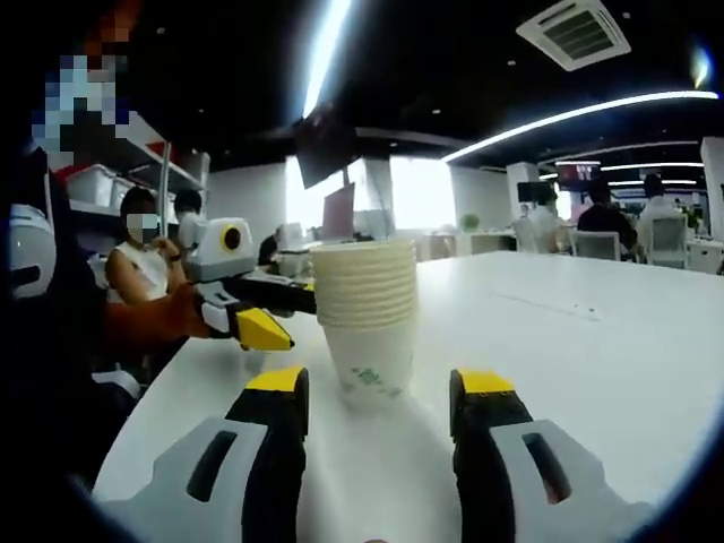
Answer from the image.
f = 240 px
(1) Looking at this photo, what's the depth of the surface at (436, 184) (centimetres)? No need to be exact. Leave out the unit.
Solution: 572
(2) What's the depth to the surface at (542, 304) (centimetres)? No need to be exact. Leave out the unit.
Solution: 34
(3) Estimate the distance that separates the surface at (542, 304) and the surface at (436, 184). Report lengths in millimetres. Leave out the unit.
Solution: 5887
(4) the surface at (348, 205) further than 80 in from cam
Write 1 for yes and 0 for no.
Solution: 0
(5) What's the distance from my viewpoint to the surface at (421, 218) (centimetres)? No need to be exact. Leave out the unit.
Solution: 564
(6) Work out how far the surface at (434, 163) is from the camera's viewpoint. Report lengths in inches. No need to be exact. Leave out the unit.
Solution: 225
